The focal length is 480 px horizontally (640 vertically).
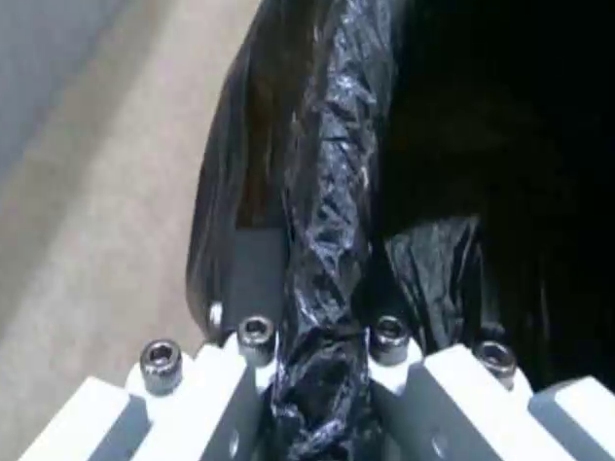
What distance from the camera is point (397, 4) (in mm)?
116

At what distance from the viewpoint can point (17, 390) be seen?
0.41m

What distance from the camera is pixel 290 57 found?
13.0 cm

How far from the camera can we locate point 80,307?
0.46 metres

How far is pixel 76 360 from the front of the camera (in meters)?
0.43

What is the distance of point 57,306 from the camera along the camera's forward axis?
17.87 inches

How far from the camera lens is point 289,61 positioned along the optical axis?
13.1 cm
